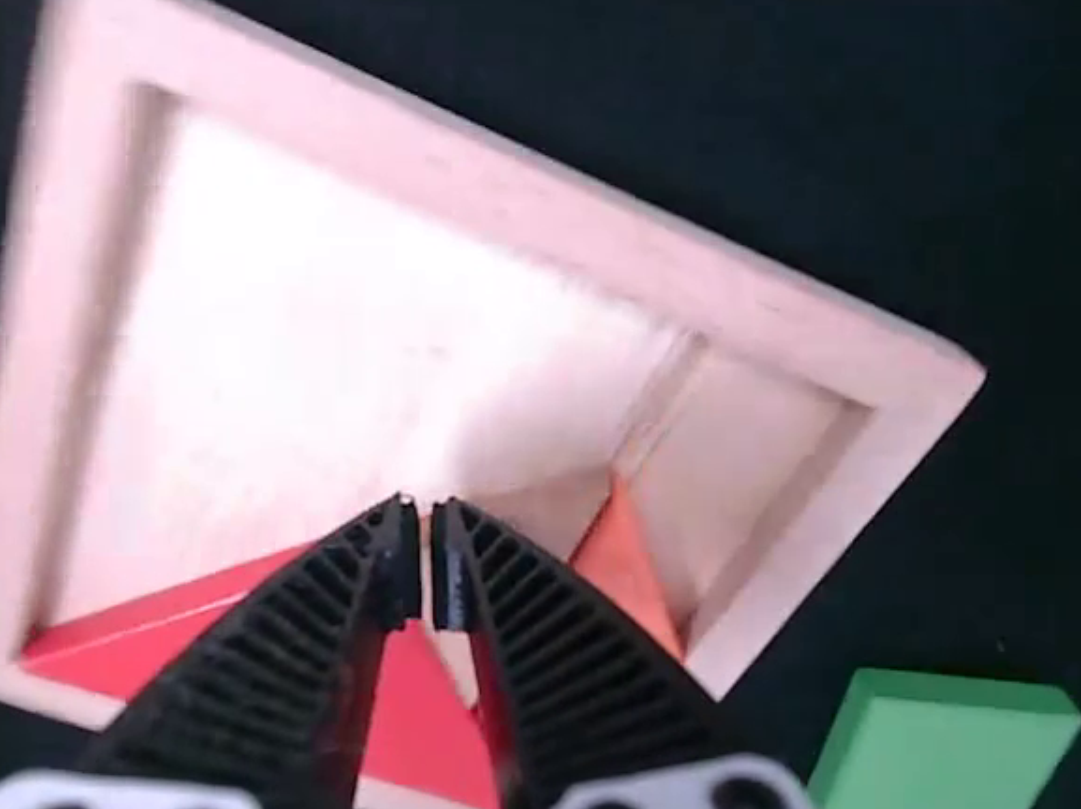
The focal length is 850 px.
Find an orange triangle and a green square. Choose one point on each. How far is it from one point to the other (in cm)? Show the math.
Orange triangle: pixel (626, 562), depth ≈ 13.3 cm
Green square: pixel (945, 751), depth ≈ 15.0 cm
Difference in the image plane ≈ 6.9 cm
Depth difference = 15.0 - 13.3 = 1.7 cm
Total distance = √(difference in the image plane² + depth difference²) = √(6.9² + 1.7²) = 7.1 cm
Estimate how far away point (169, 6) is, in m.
0.102
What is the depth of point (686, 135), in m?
0.111
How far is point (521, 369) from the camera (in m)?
0.126
